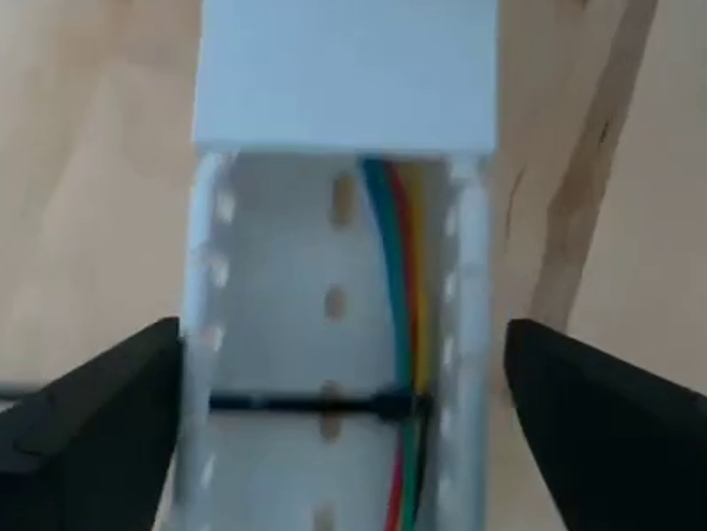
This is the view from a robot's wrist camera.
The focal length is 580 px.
### Estimate the distance between the camera and the surface at [180, 134]. Measure in inches. Number only.
5.8

### What distance separates the surface at [321, 20] from the camera (inches)? Number only.
4.1

### What is the range offset of the surface at [45, 98] behind the surface at [460, 191] (inches)? Number only.
1.7

### What's the distance from my viewpoint to the surface at [526, 248] (inches)? Number only.
5.6

### What depth would a depth sensor at the camera report for the surface at [465, 163] (inches)? Number only.
4.0

### Estimate the real-world distance between the surface at [460, 191] and the surface at [321, 20]. Measure in inches. Number only.
1.6

### Please tell me the depth of the surface at [136, 302] as seen from the camera. Measure in inches. Number only.
5.5

